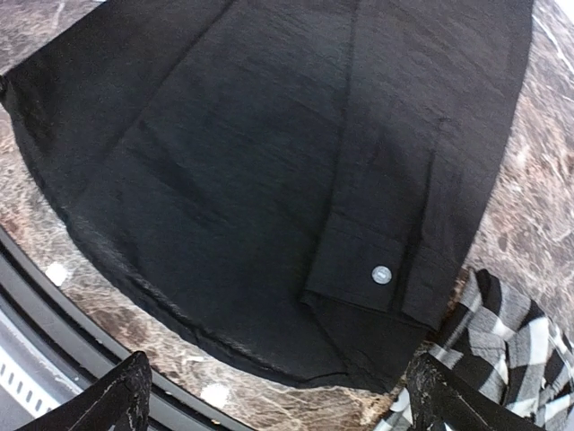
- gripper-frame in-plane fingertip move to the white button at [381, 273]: 6.8 centimetres to the right, 3.1 centimetres down
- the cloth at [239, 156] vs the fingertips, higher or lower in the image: higher
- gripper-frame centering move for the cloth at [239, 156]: 2.6 centimetres to the left, 3.8 centimetres up
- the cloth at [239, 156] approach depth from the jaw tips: 13.0 centimetres
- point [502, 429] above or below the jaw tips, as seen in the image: below
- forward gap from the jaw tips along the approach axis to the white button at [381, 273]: 9.8 centimetres
